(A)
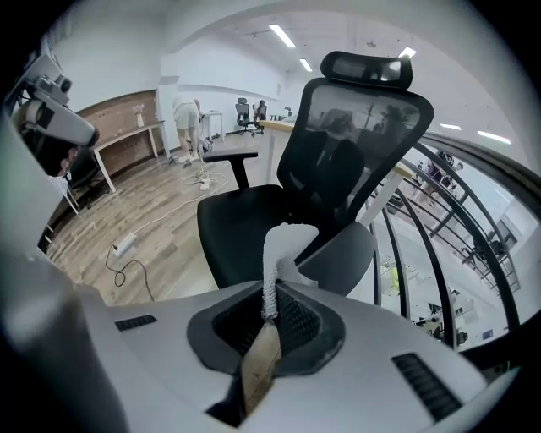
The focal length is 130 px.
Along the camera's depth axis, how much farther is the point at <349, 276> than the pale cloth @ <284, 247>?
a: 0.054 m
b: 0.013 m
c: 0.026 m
a

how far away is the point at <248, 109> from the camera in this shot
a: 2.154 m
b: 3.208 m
b

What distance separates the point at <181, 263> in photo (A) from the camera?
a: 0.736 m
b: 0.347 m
a

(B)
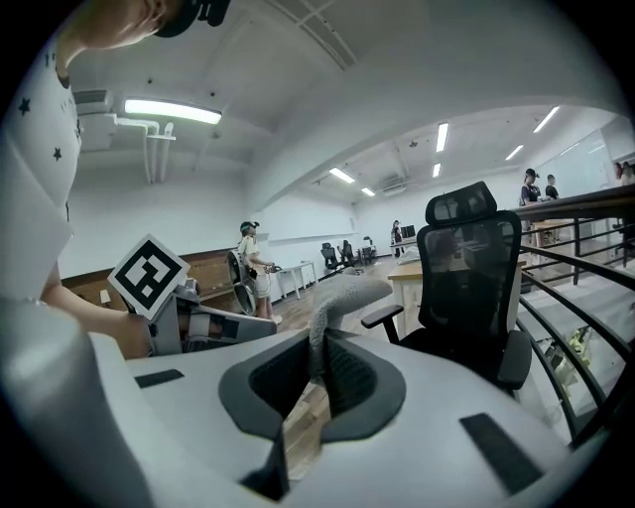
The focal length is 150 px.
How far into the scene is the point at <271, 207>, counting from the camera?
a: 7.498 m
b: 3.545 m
b

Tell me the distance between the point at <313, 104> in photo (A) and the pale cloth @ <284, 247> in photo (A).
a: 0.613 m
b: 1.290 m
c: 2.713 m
a

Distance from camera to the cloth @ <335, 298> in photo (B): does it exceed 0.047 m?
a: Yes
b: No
a

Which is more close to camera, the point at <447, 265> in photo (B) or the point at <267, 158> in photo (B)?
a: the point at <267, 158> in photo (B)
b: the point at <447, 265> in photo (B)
b

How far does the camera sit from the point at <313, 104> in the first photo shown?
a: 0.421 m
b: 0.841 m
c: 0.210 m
a

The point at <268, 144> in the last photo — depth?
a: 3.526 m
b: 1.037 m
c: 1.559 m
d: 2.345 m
d

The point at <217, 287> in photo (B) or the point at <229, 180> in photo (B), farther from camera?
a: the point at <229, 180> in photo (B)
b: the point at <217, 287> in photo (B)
a

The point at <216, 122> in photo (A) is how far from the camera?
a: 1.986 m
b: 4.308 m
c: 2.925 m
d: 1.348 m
c

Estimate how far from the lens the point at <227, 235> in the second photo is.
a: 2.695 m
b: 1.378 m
a

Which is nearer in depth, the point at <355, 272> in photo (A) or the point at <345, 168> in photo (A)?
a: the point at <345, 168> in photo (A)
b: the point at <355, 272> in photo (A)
b

